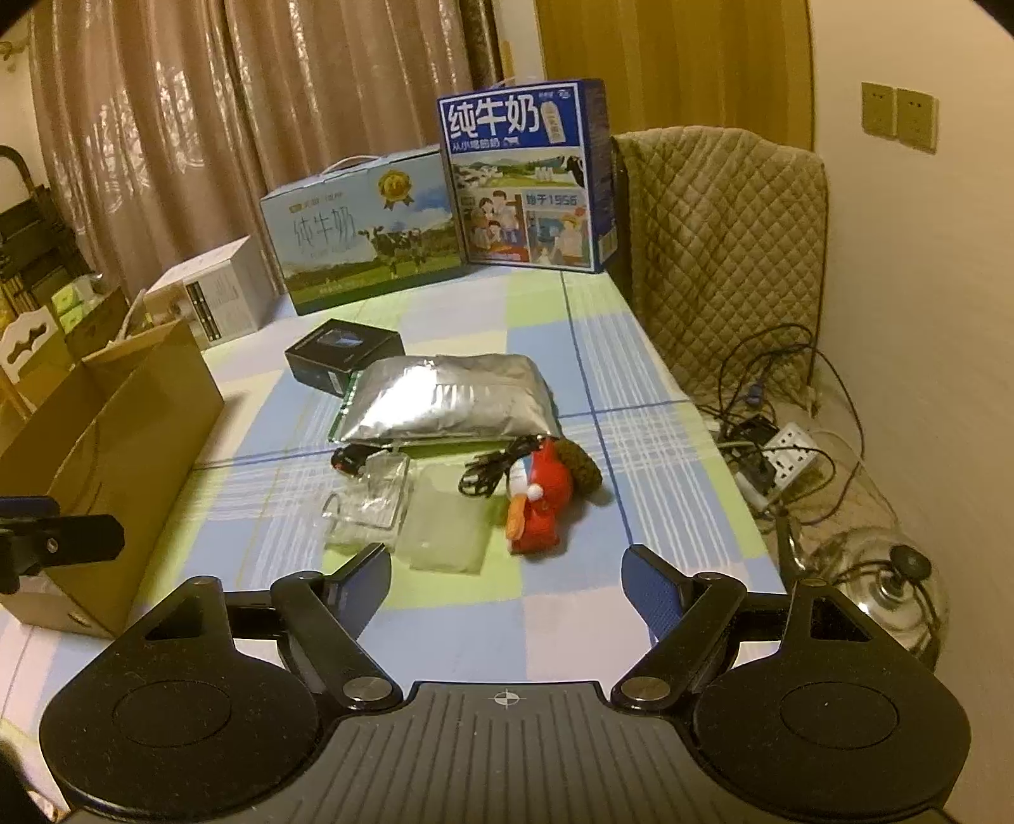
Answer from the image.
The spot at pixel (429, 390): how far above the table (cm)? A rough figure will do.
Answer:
5
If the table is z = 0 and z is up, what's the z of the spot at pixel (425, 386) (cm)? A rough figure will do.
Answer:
5
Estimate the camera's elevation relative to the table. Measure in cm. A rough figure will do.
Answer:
27
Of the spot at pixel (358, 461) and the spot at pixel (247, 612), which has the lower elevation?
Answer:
spot at pixel (358, 461)
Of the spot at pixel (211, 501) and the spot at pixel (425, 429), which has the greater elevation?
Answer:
spot at pixel (425, 429)
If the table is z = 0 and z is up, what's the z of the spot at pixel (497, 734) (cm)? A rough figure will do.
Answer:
21
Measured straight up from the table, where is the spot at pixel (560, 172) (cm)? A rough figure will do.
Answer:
15
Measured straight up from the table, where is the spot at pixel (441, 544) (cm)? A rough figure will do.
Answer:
0
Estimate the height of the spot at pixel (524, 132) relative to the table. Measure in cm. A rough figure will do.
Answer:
21
